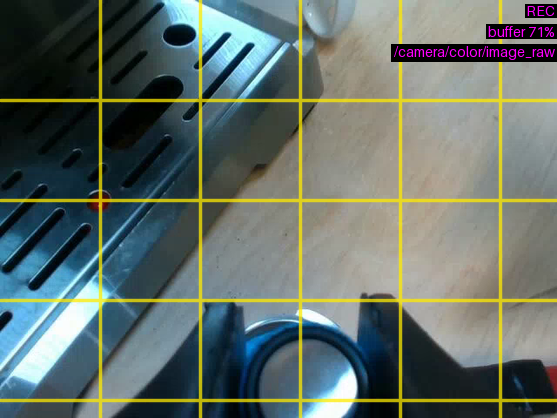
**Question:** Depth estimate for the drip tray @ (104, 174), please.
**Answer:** approx. 25.7 centimeters

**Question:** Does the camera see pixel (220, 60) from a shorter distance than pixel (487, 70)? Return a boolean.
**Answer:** true

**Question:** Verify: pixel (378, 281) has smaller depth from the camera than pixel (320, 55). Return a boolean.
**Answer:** true

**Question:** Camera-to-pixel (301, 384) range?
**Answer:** approx. 9.4 centimeters

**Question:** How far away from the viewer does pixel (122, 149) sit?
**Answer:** approx. 26.9 centimeters

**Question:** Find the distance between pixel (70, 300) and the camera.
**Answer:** approx. 22.5 centimeters

